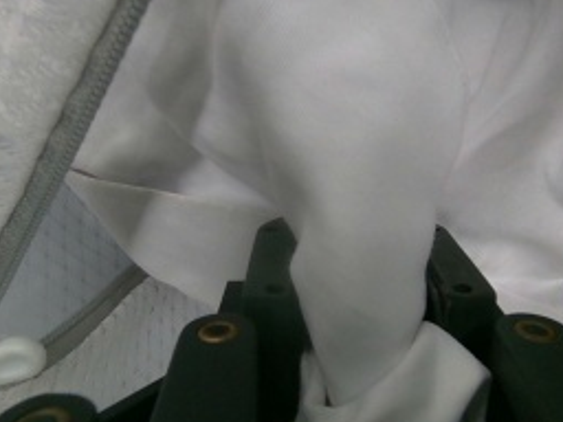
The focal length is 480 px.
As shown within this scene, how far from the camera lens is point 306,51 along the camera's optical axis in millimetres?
63

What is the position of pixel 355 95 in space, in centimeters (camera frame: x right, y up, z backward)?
(1.0, 1.5, -6.3)

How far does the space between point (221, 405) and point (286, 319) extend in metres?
0.023

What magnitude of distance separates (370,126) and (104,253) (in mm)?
129

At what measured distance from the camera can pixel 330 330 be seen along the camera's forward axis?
0.070m

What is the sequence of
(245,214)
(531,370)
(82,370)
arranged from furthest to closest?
(82,370)
(245,214)
(531,370)

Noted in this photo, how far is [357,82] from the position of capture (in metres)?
0.062

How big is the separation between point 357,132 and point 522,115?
0.214 feet

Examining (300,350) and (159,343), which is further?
(159,343)

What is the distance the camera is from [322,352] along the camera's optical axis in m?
0.072

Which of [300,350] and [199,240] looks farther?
[199,240]

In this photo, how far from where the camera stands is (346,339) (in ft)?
0.228

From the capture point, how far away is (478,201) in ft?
0.380

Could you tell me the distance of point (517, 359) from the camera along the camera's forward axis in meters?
0.062

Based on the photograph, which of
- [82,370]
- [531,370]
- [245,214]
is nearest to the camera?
[531,370]

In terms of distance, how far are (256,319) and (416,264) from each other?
1.08 inches

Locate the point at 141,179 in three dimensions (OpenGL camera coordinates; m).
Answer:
(-0.033, 0.008, -0.115)

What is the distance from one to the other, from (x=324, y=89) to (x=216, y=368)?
40 mm

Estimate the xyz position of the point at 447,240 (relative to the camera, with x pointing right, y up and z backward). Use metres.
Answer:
(0.035, -0.006, -0.098)

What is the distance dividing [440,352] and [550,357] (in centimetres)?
1.5

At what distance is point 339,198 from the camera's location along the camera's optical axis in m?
0.064

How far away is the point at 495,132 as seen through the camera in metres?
0.108
